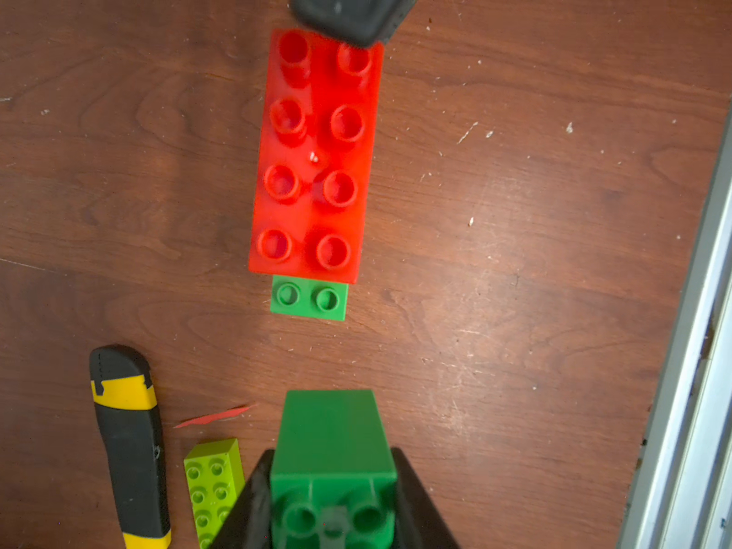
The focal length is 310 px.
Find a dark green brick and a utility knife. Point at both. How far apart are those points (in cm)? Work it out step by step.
Dark green brick: at (330, 437), depth ≈ 9.2 cm
Utility knife: at (131, 437), depth ≈ 21.8 cm
Gap across the image ≈ 15.5 cm
Depth gap = 21.8 - 9.2 = 12.6 cm
Total distance = √(gap across the image² + depth gap²) = √(15.5² + 12.6²) = 20.0 cm
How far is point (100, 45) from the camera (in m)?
0.218
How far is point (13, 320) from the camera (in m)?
0.231
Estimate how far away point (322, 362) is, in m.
0.229
